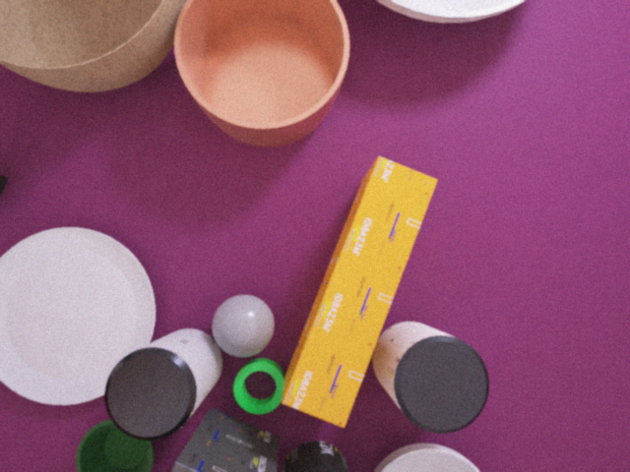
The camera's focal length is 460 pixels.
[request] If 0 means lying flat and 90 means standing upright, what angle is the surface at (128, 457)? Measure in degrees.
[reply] 0
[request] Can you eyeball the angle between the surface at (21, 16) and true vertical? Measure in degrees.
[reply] 33
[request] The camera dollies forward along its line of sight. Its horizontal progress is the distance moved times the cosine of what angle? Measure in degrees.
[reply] 85
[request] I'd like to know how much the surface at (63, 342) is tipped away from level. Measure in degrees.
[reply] 0
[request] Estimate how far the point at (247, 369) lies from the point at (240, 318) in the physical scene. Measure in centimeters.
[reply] 6.3
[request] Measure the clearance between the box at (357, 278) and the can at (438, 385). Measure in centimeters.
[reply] 1.9
